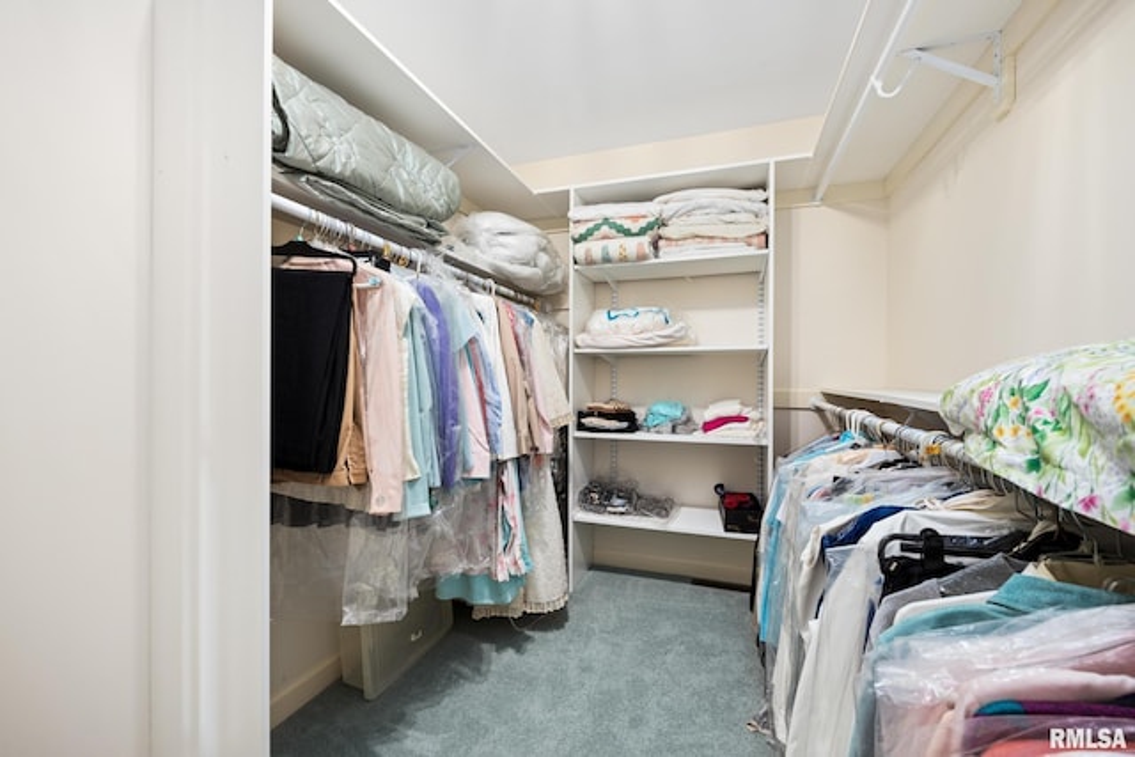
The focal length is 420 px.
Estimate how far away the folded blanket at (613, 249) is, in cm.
195.2
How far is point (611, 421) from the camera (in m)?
2.05
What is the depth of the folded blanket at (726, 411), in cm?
201.6
